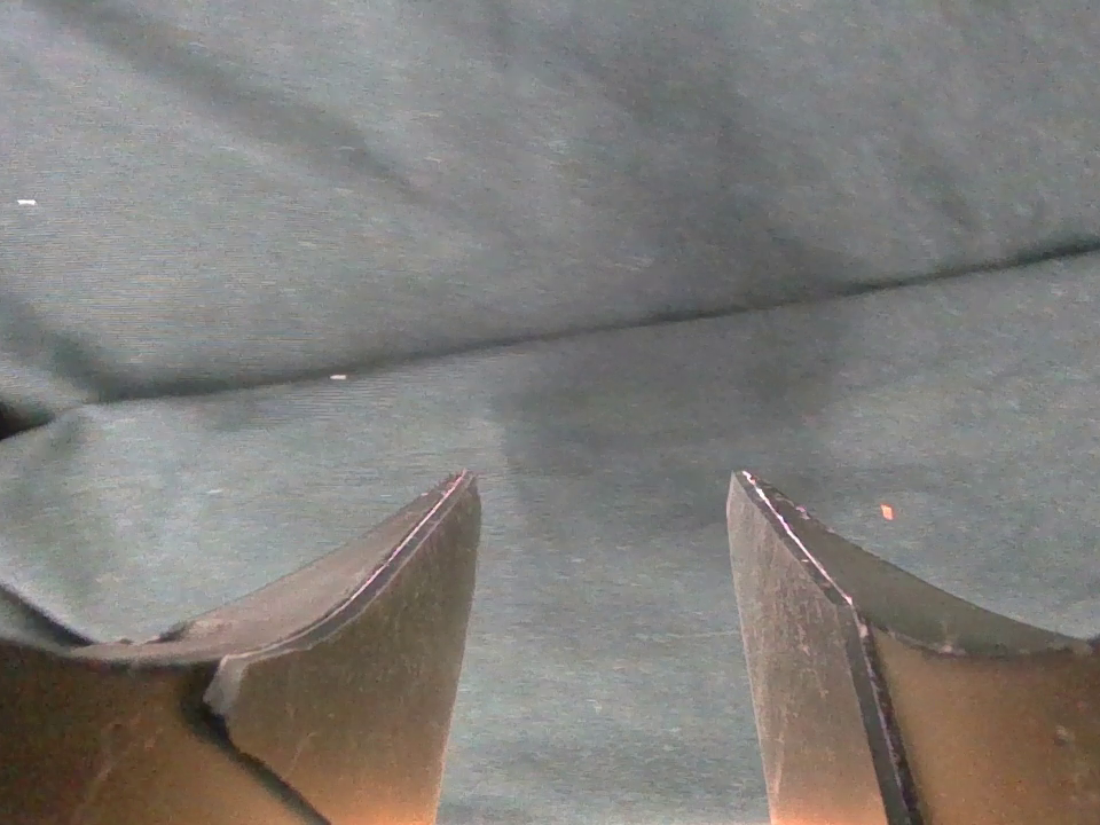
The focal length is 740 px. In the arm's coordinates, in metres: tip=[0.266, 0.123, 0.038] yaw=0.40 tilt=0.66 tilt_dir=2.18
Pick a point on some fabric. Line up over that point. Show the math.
Fabric: at (240, 198)
Spot straight below the gripper: (621, 456)
Gap right in the image ≈ -0.089 m
Gap up in the image ≈ 0.061 m
Image right, in the arm's axes = (cos(yaw), sin(yaw)) = (cos(0.40), sin(0.40)) = (0.921, 0.389)
Image up, in the arm's axes = (-sin(yaw), cos(yaw)) = (-0.389, 0.921)
Move = gap right × image right + gap up × image up = -0.089 × (0.921, 0.389) + 0.061 × (-0.389, 0.921) = (-0.106, 0.022) m
New position = tip + move = (0.266, 0.123) + (-0.106, 0.022) = (0.160, 0.145) m
Distance to move = √((-0.106)² + 0.022²) = 0.108 m
Lined up before moving (within 0.02 m)? 0.108 ≥ 0.02, so no
